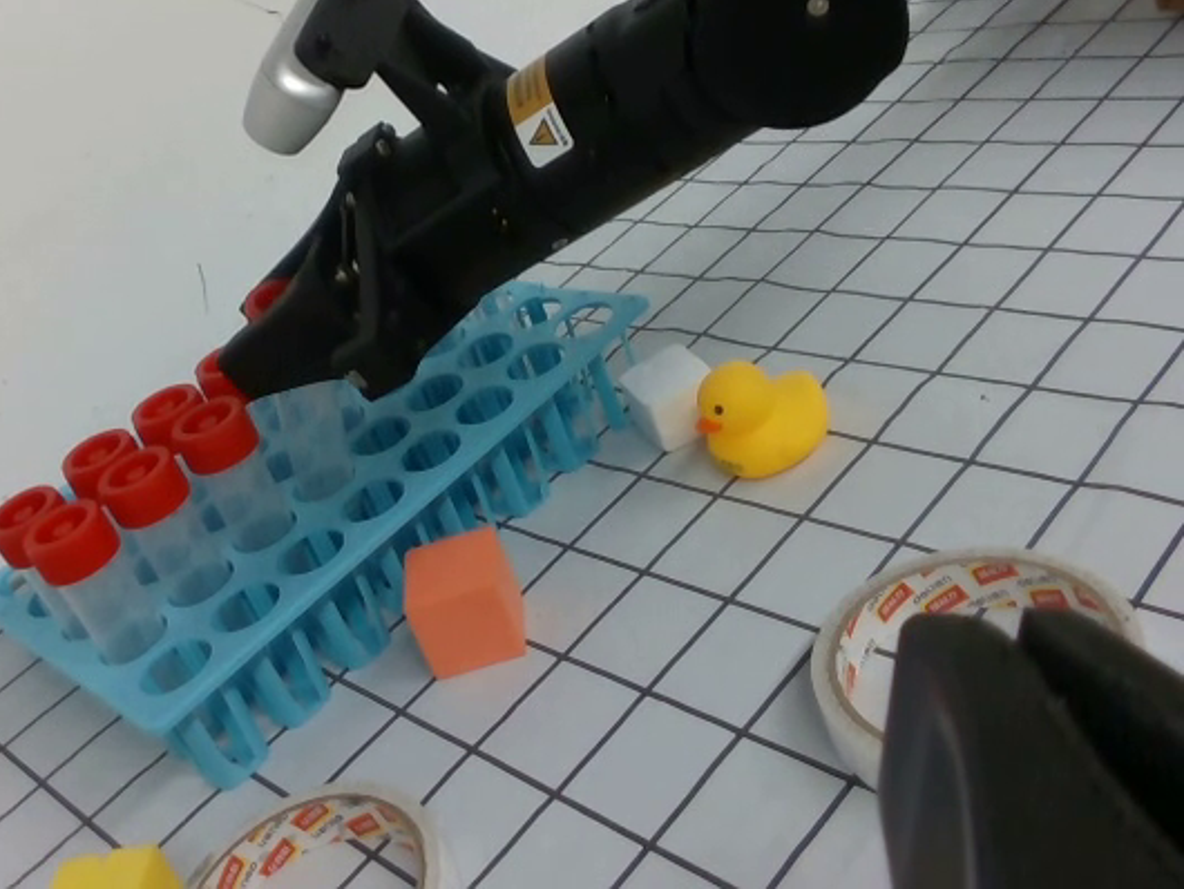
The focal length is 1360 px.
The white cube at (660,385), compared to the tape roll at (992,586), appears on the left side in the image.
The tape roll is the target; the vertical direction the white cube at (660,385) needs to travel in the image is down.
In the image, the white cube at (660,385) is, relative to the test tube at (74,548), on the right.
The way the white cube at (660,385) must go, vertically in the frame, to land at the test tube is down.
